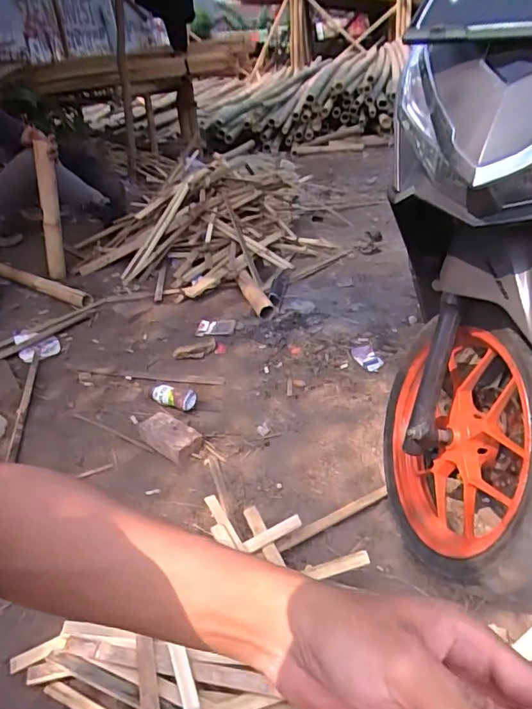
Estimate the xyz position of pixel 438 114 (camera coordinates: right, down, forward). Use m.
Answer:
(0.221, -0.308, 0.637)

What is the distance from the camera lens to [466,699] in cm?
21.1

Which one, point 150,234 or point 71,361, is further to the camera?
point 150,234

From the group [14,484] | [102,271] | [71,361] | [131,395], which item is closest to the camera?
[14,484]

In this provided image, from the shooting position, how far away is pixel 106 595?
29.6 cm

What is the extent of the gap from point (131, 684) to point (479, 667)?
69.2 cm

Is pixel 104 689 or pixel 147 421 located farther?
pixel 147 421

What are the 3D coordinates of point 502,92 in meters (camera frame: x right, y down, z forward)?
(0.279, -0.309, 0.586)

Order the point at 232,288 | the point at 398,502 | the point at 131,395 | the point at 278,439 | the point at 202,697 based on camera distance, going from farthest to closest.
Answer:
the point at 232,288
the point at 131,395
the point at 278,439
the point at 398,502
the point at 202,697

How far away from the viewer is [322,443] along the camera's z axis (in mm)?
1200

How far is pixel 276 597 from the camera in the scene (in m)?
0.265

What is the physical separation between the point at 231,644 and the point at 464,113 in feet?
2.109

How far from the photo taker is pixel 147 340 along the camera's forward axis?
1.697m

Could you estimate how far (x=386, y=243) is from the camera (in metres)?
2.263

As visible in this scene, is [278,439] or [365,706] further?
[278,439]

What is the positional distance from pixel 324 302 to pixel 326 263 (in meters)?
0.393

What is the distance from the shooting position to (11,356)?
1.683 m

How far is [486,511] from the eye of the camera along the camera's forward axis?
996 millimetres

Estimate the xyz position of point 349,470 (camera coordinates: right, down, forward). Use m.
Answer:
(0.191, 0.264, 1.132)

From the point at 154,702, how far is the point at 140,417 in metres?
0.741

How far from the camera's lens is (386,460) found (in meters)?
1.045

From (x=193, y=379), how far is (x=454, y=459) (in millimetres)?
855

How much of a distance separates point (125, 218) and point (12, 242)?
1.857 feet
